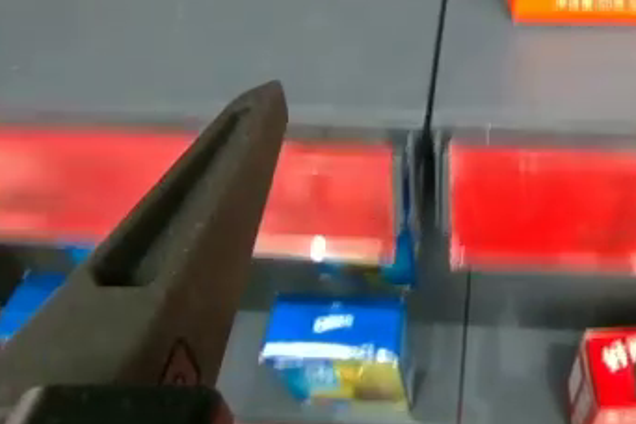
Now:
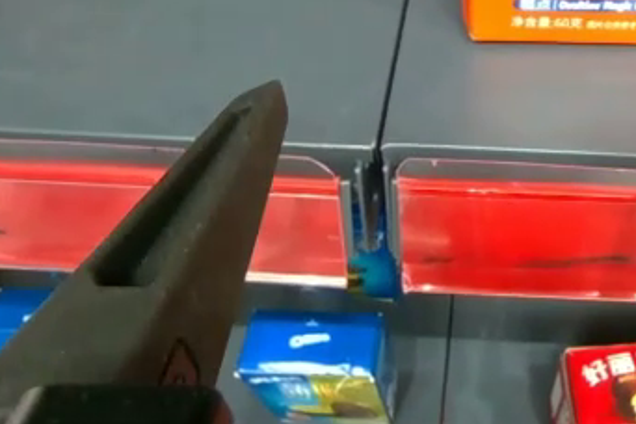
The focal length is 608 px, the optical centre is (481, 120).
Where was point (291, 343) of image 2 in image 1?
[315, 325]
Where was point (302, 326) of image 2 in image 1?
[326, 308]
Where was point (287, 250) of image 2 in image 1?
[336, 226]
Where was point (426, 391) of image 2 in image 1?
[444, 375]
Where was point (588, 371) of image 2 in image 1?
[608, 353]
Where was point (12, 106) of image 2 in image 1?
[64, 84]
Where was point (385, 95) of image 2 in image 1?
[431, 74]
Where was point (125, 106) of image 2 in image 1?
[175, 84]
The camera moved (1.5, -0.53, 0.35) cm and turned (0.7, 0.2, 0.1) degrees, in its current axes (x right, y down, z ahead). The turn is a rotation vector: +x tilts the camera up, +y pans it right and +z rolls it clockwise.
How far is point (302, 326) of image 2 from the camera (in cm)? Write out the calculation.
Match in image 1: (326, 308)
Lens distortion: small
Without the rotation = (326, 308) rotated by (-0.7, -0.2, -0.1) degrees = (323, 317)
Parallax in x = 323 − 302 = 21 px
Pixels from centre = 323 − 481 = -158 px
Depth = (focal length × move right − pixels from centre × move ahead) / parallax = (608 × 1.5 − (-158) × 0.35) / 21 = (912 − (-55.3)) / 21 = 967.3 / 21 = 46.1 cm
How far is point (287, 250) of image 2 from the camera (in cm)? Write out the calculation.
Match in image 1: (336, 226)
Lens distortion: small
Without the rotation = (336, 226) rotated by (-0.7, -0.2, -0.1) degrees = (334, 234)
Parallax in x = 334 − 287 = 47 px
Pixels from centre = 334 − 481 = -147 px
Depth = (focal length × move right − pixels from centre × move ahead) / parallax = (608 × 1.5 − (-147) × 0.35) / 47 = (912 − (-51.45)) / 47 = 963.45 / 47 = 20.5 cm
